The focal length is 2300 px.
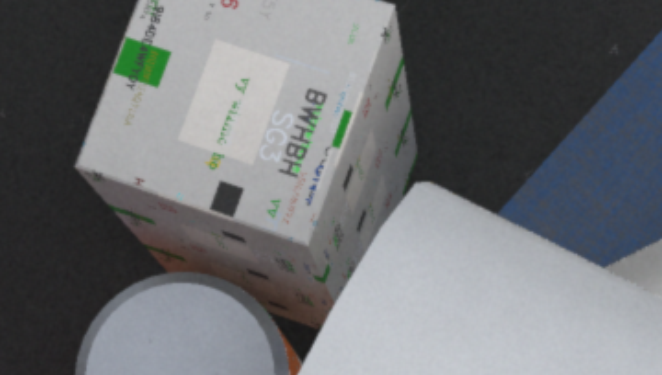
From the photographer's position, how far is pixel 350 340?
448mm

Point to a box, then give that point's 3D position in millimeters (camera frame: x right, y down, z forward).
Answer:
[254,125], at (-21, -17, 629)

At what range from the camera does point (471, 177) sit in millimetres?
830

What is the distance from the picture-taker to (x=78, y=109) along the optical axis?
33.27 inches

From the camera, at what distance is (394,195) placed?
0.799 metres

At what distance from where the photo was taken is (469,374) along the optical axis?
17.55 inches

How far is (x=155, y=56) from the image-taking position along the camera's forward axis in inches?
24.98
